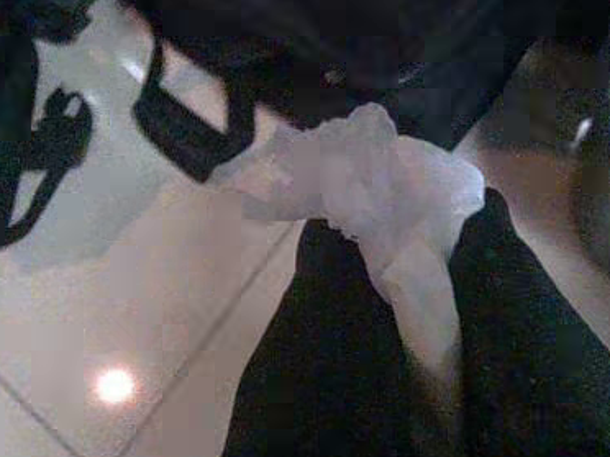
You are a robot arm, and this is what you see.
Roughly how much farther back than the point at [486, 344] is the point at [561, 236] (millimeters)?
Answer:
Around 543 millimetres
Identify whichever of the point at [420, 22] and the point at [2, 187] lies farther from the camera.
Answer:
The point at [2, 187]
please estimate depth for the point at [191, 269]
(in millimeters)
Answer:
Around 689 millimetres
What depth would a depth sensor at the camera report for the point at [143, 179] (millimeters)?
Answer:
Around 715 millimetres
